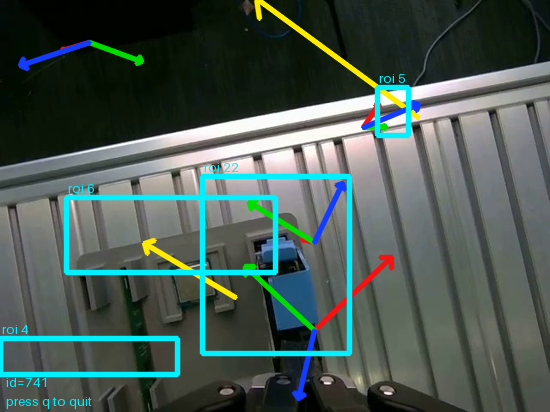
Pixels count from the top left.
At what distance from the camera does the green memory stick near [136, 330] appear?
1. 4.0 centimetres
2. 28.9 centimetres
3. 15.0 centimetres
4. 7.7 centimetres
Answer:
2. 28.9 centimetres
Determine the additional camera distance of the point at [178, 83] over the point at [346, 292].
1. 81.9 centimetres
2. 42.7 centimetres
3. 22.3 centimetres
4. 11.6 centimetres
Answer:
1. 81.9 centimetres
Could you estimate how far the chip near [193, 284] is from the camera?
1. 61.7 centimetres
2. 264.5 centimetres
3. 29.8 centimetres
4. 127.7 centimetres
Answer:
3. 29.8 centimetres
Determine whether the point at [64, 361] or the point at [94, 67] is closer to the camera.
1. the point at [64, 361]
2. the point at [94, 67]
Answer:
1. the point at [64, 361]
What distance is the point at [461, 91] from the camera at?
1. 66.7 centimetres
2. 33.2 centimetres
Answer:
2. 33.2 centimetres
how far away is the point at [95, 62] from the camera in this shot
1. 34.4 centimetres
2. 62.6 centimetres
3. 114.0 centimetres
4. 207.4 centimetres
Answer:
3. 114.0 centimetres
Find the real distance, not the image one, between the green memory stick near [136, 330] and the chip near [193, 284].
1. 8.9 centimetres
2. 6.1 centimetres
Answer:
2. 6.1 centimetres
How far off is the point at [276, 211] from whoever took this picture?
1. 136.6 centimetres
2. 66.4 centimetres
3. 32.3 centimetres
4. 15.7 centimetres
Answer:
3. 32.3 centimetres
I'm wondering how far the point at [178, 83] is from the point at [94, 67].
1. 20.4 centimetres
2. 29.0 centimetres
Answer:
2. 29.0 centimetres
